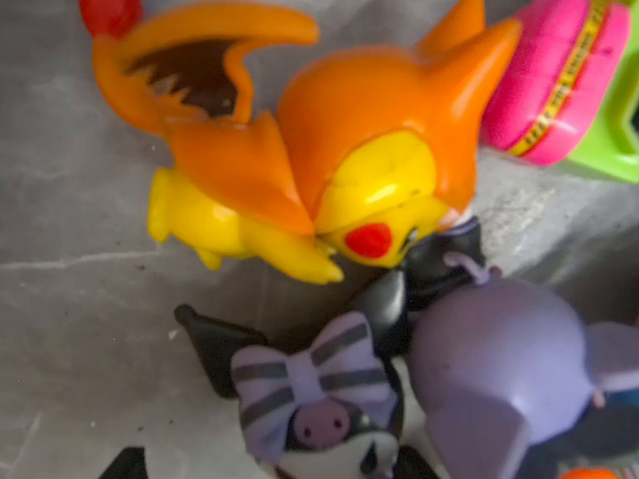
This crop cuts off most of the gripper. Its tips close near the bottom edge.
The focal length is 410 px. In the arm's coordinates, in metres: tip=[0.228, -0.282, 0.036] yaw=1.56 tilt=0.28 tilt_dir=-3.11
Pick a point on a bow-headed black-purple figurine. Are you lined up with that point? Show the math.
Bow-headed black-purple figurine: at (321, 436)
Where the gripper would land: (271, 469)
Offset right in the picture ≈ 0.010 m
Offset up in the picture ≈ 0.017 m
Picture right, in the arm's axes = (cos(yaw), sin(yaw)) = (cos(1.56), sin(1.56)) = (0.011, 1.000)
Picture up, in the arm's axes = (-sin(yaw), cos(yaw)) = (-1.000, 0.011)
Move = offset right × picture right + offset up × picture up = 0.010 × (0.011, 1.000) + 0.017 × (-1.000, 0.011) = (-0.017, 0.010) m
Target = tip + move = (0.228, -0.282) + (-0.017, 0.010) = (0.211, -0.272) m
Distance to move = √((-0.017)² + 0.010²) = 0.01972 m
Lined up (within 0.02 m)? 0.01972 < 0.02, so yes
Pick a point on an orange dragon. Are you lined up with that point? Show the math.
Orange dragon: at (331, 134)
Where the gripper would land: (271, 469)
Offset right in the picture ≈ 0.010 m
Offset up in the picture ≈ 0.070 m
Picture right, in the arm's axes = (cos(yaw), sin(yaw)) = (cos(1.56), sin(1.56)) = (0.011, 1.000)
Picture up, in the arm's axes = (-sin(yaw), cos(yaw)) = (-1.000, 0.011)
Move = offset right × picture right + offset up × picture up = 0.010 × (0.011, 1.000) + 0.070 × (-1.000, 0.011) = (-0.070, 0.011) m
Target = tip + move = (0.228, -0.282) + (-0.070, 0.011) = (0.158, -0.271) m
Distance to move = √((-0.070)² + 0.011²) = 0.071 m
Lined up (within 0.02 m)? 0.071 ≥ 0.02, so no
